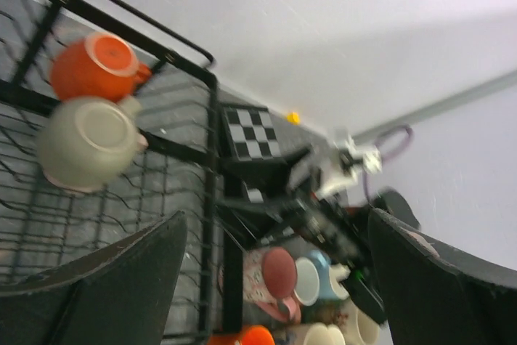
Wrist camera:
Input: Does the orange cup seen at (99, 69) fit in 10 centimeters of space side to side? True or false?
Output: True
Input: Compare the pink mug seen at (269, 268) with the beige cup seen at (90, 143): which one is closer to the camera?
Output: Closer: the beige cup
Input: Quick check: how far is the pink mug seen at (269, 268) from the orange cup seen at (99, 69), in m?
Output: It's about 0.375 meters.
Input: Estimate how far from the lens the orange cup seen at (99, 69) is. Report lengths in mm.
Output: I'd estimate 245 millimeters.
